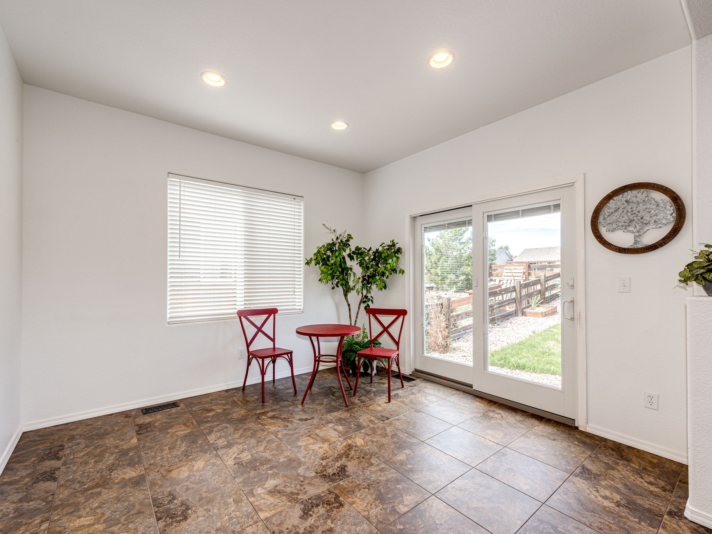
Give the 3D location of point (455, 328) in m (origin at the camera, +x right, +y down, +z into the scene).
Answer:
(1.11, 0.68, 3.75)

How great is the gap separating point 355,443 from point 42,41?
350 cm

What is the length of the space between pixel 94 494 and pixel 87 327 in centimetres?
151

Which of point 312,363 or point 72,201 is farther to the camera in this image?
point 312,363

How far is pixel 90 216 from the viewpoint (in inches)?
113

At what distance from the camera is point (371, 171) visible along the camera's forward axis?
481 centimetres

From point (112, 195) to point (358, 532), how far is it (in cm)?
326

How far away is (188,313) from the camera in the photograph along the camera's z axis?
3401 millimetres

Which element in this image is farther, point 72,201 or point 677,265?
point 72,201

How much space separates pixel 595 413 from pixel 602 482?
0.74m

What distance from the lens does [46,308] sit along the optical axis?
268 centimetres

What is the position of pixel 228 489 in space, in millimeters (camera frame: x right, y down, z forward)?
(-742, 1292, 1919)

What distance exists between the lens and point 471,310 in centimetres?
355

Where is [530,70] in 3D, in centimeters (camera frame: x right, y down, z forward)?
(129, -146, 249)

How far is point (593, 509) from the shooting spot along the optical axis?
1.78 meters

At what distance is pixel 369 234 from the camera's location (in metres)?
4.79

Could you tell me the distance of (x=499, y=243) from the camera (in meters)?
3.30

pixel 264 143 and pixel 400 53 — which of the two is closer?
pixel 400 53

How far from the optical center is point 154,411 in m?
2.99

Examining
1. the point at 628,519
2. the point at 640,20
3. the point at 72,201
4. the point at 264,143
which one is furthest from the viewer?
the point at 264,143

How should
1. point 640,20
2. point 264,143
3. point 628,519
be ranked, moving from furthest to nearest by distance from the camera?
point 264,143 > point 640,20 > point 628,519

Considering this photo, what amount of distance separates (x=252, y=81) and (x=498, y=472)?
129 inches

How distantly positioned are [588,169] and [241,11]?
272cm
